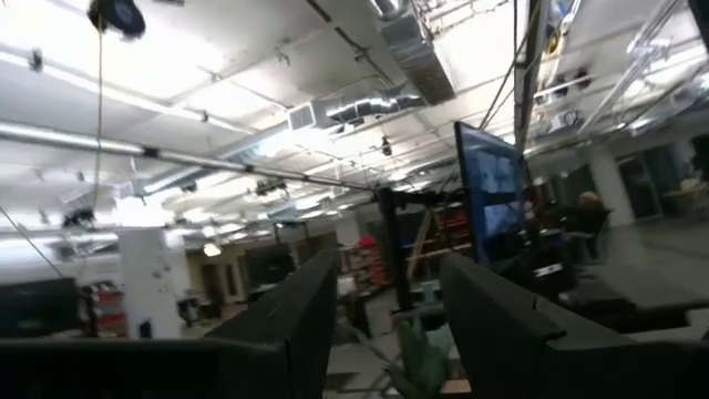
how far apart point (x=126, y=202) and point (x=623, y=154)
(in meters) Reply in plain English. ~5.75 m
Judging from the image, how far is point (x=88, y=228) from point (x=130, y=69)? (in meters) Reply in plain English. My estimate is 2.89 m.
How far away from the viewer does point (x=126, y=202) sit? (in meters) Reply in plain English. Estimated at 4.42 m.
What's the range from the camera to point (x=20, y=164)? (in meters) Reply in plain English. Maybe 3.36 m.
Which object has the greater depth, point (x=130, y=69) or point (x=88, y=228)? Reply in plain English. Point (x=88, y=228) is deeper.
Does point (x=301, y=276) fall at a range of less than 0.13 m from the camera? yep
